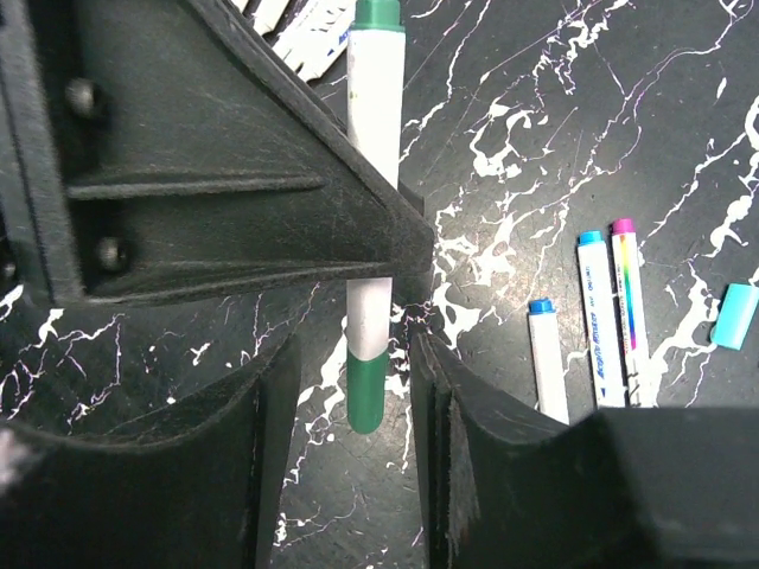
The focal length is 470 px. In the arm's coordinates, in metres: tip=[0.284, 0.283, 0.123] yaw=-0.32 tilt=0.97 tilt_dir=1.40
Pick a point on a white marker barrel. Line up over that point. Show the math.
White marker barrel: pixel (543, 325)
Going straight down, the gripper lands at: (355, 341)
Error right in the image ≈ 0.072 m
Error up in the image ≈ 0.006 m
Image right, in the arm's axes = (cos(yaw), sin(yaw)) = (cos(-0.32), sin(-0.32)) = (0.949, -0.315)
Image up, in the arm's axes = (-sin(yaw), cos(yaw)) = (0.315, 0.949)
Move = error right * image right + error up * image up = 0.072 * (0.949, -0.315) + 0.006 * (0.315, 0.949) = (0.070, -0.017) m
Goal = tip + move = (0.284, 0.283) + (0.070, -0.017) = (0.354, 0.266) m
Distance to move = sqrt(0.070^2 + (-0.017)^2) = 0.072 m
Lined up before moving (within 0.02 m)? 0.072 >= 0.02, so no
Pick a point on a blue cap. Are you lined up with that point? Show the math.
Blue cap: pixel (739, 307)
Going straight down, the gripper lands at: (355, 341)
Error right in the image ≈ 0.161 m
Error up in the image ≈ 0.013 m
Image right, in the arm's axes = (cos(yaw), sin(yaw)) = (cos(-0.32), sin(-0.32)) = (0.949, -0.315)
Image up, in the arm's axes = (-sin(yaw), cos(yaw)) = (0.315, 0.949)
Move = error right * image right + error up * image up = 0.161 * (0.949, -0.315) + 0.013 * (0.315, 0.949) = (0.157, -0.038) m
Goal = tip + move = (0.284, 0.283) + (0.157, -0.038) = (0.441, 0.245) m
Distance to move = sqrt(0.157^2 + (-0.038)^2) = 0.162 m
Lined up (within 0.02 m)? 0.162 >= 0.02, so no
